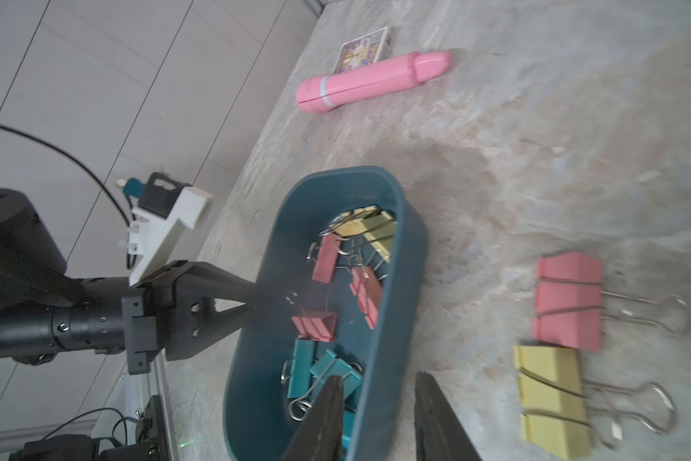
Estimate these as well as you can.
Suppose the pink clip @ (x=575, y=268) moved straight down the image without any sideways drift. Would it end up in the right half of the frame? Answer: Yes
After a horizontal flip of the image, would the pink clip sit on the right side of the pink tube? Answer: No
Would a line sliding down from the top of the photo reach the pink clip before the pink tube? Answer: No
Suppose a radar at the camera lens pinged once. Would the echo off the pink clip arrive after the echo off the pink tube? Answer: No
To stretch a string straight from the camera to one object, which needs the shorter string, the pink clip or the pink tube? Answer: The pink clip
